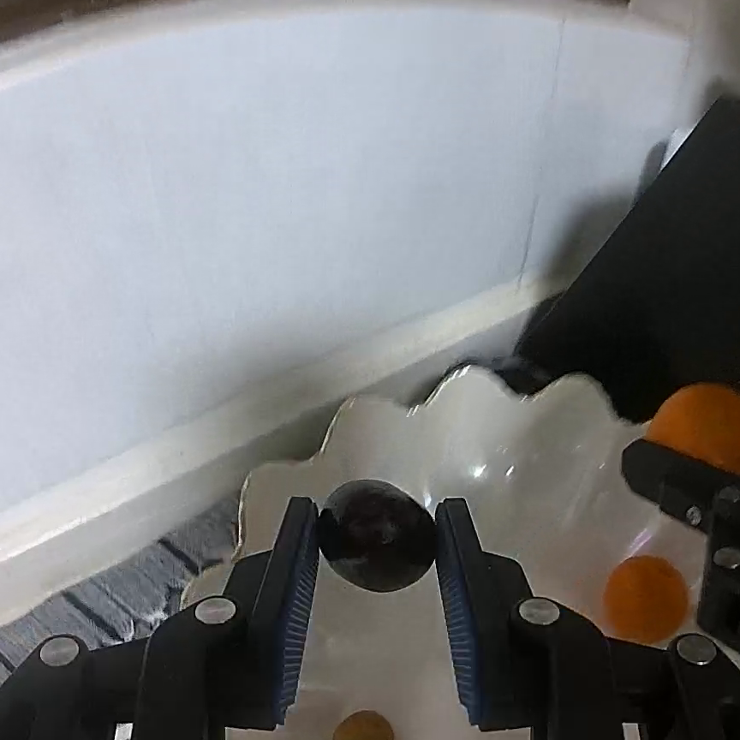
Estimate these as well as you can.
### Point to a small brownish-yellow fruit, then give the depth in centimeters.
[363, 739], 18.1 centimetres

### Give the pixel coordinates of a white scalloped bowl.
[468, 431]

